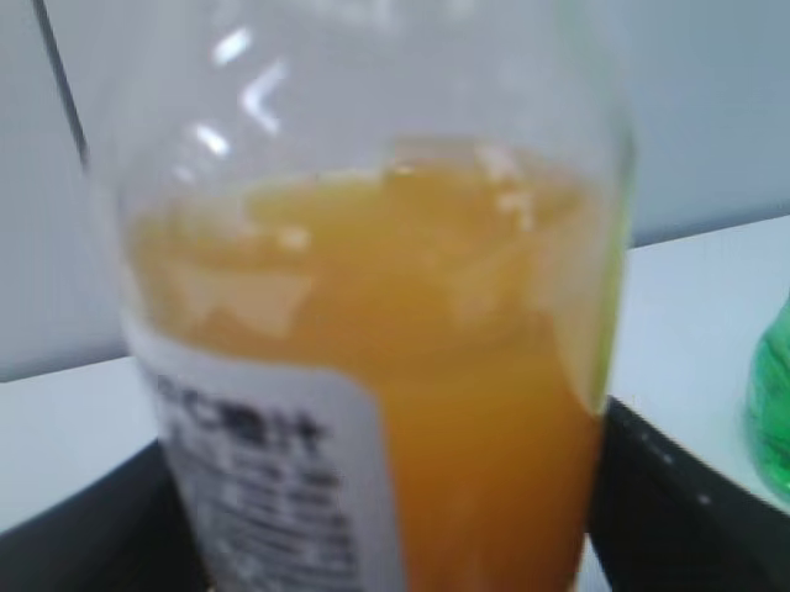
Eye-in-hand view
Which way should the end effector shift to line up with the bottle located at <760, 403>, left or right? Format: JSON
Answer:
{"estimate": "right"}
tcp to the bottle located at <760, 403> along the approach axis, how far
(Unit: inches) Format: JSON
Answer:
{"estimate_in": 1.2}
